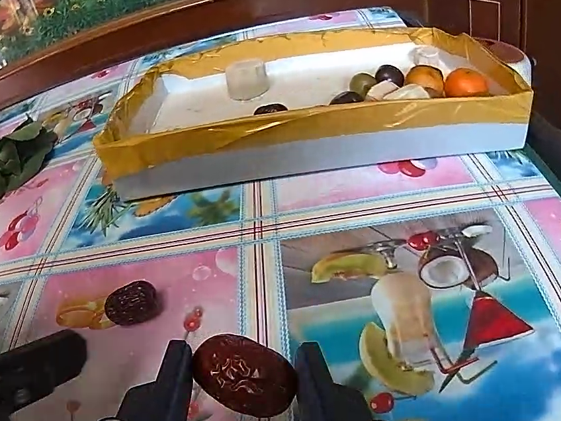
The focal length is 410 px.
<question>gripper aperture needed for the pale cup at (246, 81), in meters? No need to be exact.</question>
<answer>0.04 m.</answer>
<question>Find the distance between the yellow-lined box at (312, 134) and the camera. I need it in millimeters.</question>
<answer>228 mm.</answer>
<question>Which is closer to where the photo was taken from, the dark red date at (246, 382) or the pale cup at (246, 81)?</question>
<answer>The dark red date.</answer>
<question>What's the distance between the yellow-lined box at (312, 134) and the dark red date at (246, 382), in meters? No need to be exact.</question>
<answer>0.16 m.</answer>
